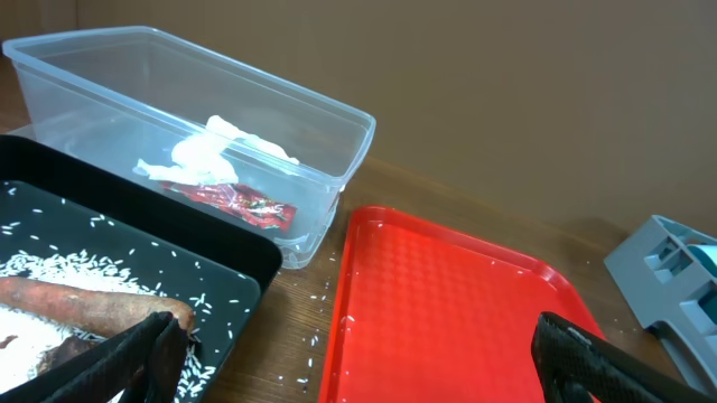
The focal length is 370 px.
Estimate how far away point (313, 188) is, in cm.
30.4
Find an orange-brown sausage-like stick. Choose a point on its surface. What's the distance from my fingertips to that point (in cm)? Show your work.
Where the fingertips would meet: pixel (355, 331), depth ≈ 9.5 cm
Orange-brown sausage-like stick: pixel (103, 312), depth ≈ 22.3 cm
Ahead = object depth - fingertip depth = 22.3 - 9.5 = 12.8 cm
Right of the fingertips ≈ -15.7 cm
Down from the fingertips ≈ 3.4 cm
Distance = sqrt(ahead^2 + right^2 + down^2) = sqrt(12.8^2 + (-15.7)^2 + 3.4^2) = 20.5 cm
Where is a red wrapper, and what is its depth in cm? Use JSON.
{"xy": [242, 202], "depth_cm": 36.9}
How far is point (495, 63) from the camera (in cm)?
52.5
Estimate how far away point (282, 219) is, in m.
0.364
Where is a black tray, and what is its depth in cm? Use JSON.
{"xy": [180, 240], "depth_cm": 31.6}
